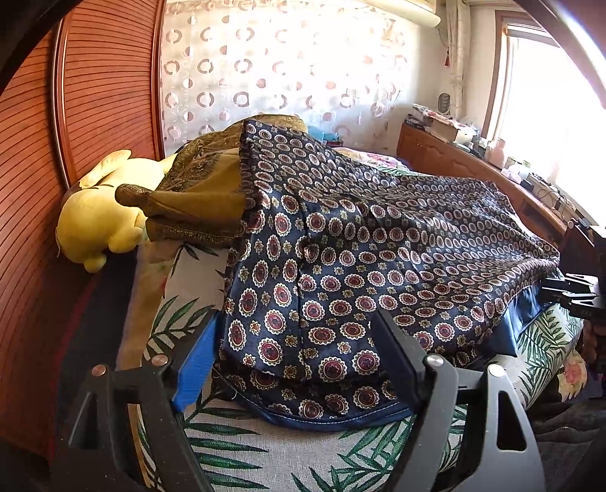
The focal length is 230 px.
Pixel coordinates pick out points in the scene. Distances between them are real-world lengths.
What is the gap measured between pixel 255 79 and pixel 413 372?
82.98 inches

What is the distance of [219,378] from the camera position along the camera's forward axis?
114mm

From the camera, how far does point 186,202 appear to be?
0.549 feet

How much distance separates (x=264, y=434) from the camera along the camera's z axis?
9.8 cm

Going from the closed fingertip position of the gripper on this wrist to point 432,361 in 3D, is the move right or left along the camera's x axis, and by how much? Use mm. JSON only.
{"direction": "right", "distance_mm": 49}

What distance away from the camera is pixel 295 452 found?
0.091 metres

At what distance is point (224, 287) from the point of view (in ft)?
0.544

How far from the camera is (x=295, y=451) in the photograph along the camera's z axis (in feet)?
0.300

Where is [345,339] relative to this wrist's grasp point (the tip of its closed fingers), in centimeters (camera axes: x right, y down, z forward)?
(3.0, 1.8, 0.5)

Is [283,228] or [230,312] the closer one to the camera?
[230,312]

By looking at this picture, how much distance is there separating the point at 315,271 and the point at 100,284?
1.662 ft

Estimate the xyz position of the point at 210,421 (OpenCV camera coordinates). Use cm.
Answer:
(-4.8, 9.3, 9.9)

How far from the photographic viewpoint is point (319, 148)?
0.266 metres

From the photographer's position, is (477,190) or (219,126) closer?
(477,190)

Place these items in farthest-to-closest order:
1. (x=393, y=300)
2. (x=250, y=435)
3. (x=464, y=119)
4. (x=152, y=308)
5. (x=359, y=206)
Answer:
(x=464, y=119) → (x=152, y=308) → (x=359, y=206) → (x=393, y=300) → (x=250, y=435)

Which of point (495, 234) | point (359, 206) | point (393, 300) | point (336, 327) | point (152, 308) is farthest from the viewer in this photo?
point (152, 308)

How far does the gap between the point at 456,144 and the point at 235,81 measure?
186.2 centimetres

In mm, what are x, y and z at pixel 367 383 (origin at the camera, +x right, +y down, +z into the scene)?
(42, 77, 118)

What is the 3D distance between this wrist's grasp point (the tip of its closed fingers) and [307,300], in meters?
0.026

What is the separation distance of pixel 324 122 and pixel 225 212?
2071mm

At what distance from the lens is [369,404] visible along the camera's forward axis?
110mm

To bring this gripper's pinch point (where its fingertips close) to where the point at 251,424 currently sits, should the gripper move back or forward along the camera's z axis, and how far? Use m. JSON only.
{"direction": "back", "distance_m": 0.029}

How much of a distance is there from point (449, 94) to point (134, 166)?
2.579m

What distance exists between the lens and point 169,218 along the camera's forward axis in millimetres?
175

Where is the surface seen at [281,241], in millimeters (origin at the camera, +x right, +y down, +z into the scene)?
(-10, -9, 159)

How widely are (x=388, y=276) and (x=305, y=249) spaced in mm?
75

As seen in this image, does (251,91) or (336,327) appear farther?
(251,91)
